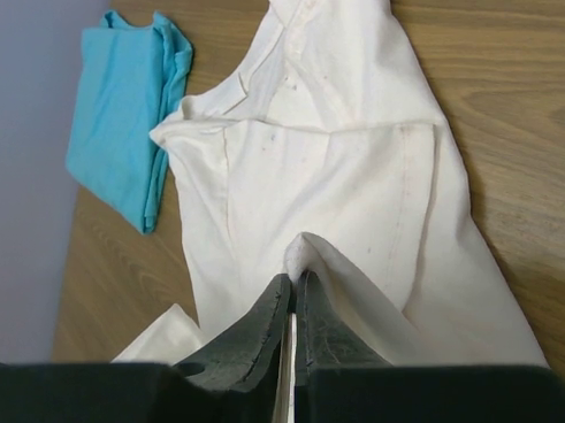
How far are you from the cloth at <135, 66>? Measure from the fingertips. 41.3 cm
